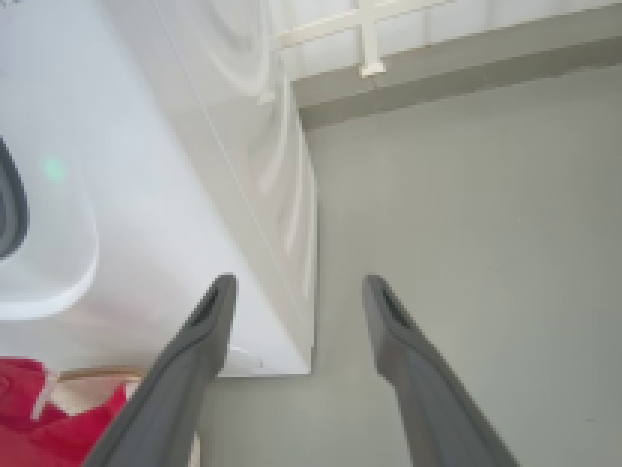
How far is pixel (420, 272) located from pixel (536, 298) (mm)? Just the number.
147

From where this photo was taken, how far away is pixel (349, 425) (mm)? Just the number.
378

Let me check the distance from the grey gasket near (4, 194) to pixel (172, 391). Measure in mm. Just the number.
277

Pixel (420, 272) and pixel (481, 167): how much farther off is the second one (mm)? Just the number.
129

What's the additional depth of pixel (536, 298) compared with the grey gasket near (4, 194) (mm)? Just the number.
201

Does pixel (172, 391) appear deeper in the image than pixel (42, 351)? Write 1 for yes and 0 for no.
0

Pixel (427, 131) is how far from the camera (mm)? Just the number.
762

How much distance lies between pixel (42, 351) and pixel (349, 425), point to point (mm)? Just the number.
419

